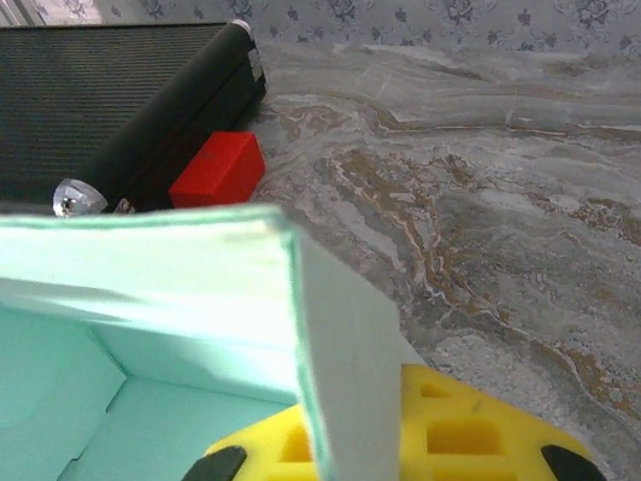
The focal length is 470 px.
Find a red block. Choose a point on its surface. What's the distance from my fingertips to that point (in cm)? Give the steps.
Where the fingertips would meet: at (392, 397), depth: about 9.3 cm
Red block: at (223, 175), depth: about 27.1 cm
Forward = object depth - fingertip depth = 27.1 - 9.3 = 17.8 cm
Right of the fingertips: about -9.5 cm
Down from the fingertips: about -6.0 cm
Total distance = sqrt(forward^2 + right^2 + down^2) = sqrt(17.8^2 + (-9.5)^2 + (-6.0)^2) = 21.0 cm
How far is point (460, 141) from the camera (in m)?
0.321
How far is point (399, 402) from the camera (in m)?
0.077
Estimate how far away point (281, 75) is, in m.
0.418
